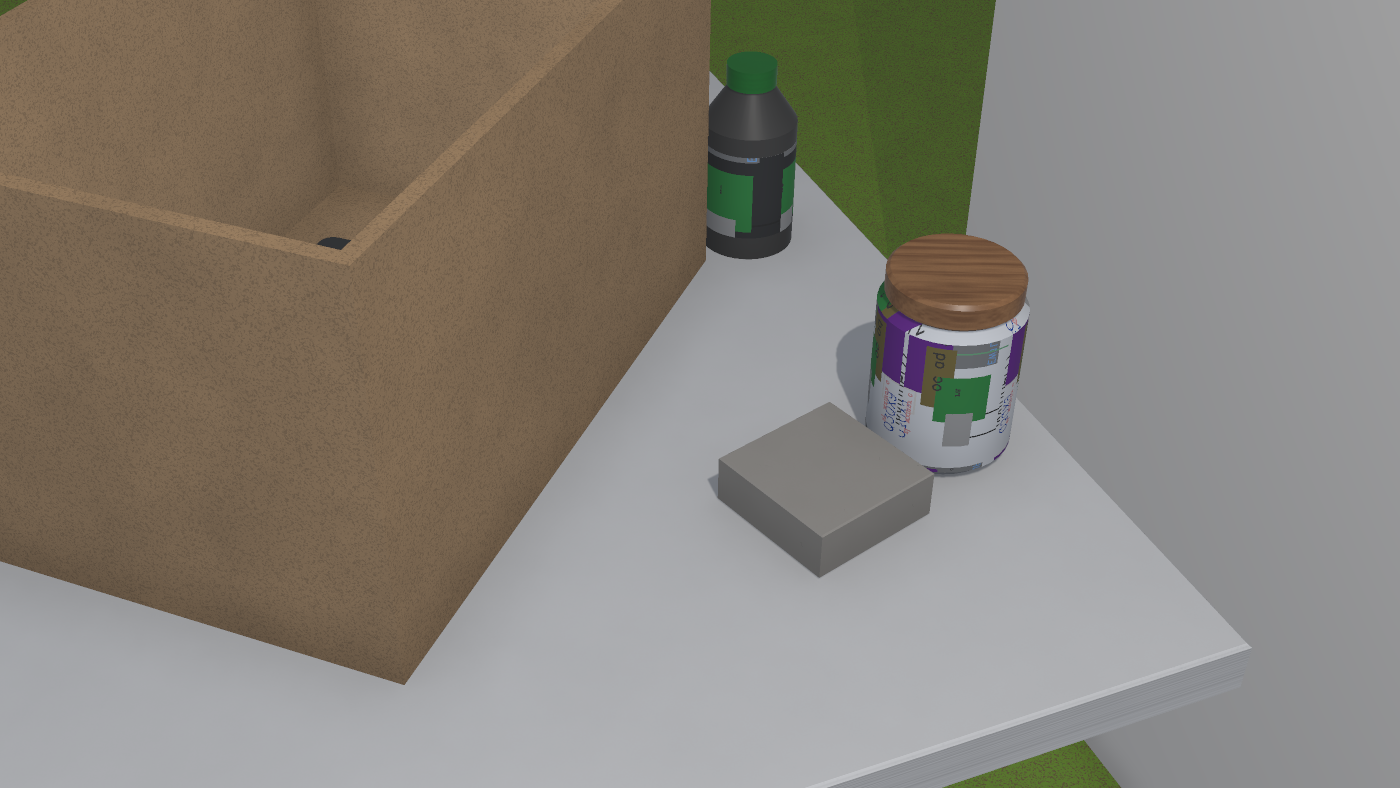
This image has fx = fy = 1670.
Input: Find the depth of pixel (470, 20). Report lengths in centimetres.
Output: ~98.0 centimetres.
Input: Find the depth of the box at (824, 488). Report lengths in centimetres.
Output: ~81.2 centimetres.
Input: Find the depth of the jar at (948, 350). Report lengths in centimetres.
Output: ~81.1 centimetres.
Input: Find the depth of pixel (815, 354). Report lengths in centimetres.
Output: ~94.9 centimetres.
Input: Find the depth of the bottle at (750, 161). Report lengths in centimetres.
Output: ~98.8 centimetres.
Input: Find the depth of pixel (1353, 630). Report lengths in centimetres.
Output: ~114.8 centimetres.
